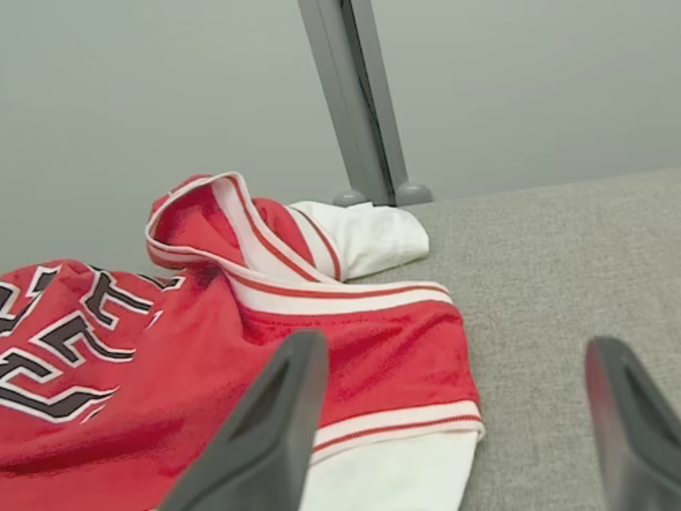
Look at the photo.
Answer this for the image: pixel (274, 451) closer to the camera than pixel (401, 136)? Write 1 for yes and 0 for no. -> 1
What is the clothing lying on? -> A grey fabric-like surface
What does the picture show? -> A red and white jersey with black lettering lies on a grey surface in front of a pale grey panel, with two dark gripper fingers in the foreground.
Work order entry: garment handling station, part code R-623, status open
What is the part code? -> The part code is R-623.
